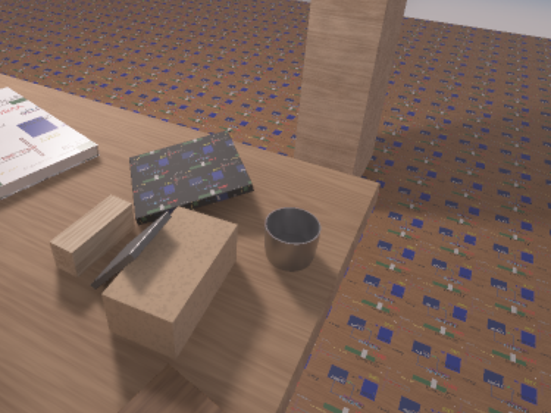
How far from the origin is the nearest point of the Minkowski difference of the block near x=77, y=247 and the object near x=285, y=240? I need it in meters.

0.130

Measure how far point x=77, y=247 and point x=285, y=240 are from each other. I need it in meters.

0.189

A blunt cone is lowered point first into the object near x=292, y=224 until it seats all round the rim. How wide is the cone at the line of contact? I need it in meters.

0.048

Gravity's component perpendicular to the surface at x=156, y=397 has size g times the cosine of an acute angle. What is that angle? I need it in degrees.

0

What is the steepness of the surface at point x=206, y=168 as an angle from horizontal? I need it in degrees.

11

